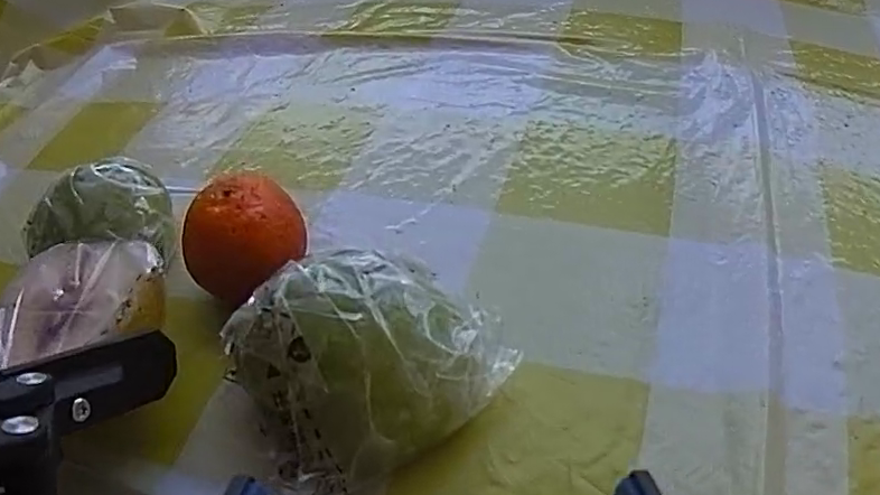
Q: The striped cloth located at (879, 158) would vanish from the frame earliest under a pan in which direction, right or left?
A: Left
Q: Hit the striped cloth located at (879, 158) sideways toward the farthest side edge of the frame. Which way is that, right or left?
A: Left
